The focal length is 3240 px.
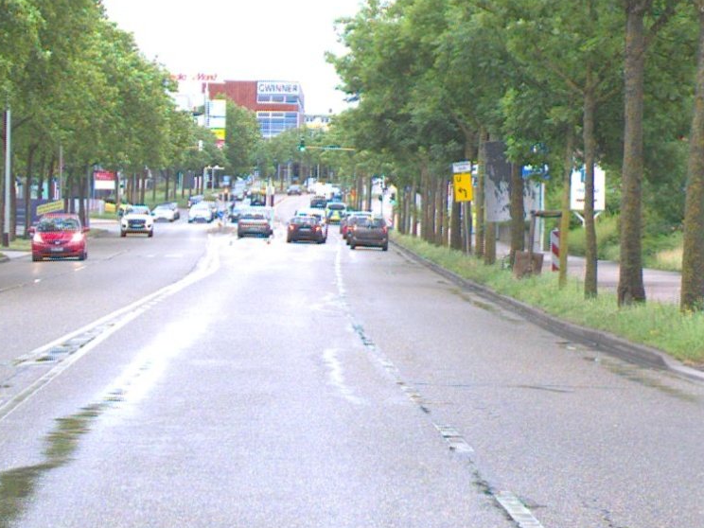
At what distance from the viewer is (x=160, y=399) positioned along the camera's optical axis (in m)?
26.0

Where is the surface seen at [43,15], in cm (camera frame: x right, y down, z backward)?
(-616, -491, -6453)

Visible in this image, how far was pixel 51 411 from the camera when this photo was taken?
2433 centimetres

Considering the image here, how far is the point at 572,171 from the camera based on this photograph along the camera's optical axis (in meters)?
69.3

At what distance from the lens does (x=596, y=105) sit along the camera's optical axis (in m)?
57.4

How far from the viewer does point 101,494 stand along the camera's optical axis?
1744cm

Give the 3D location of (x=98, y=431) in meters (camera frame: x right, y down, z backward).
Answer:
(-1.74, 1.14, -22.27)

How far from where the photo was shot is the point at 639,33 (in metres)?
57.2

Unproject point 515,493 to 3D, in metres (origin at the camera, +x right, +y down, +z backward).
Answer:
(0.91, 1.27, -18.10)

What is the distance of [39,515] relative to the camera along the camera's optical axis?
644 inches

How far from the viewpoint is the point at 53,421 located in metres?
23.1

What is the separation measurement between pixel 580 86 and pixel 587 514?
47.8 meters

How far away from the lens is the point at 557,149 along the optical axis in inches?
2724
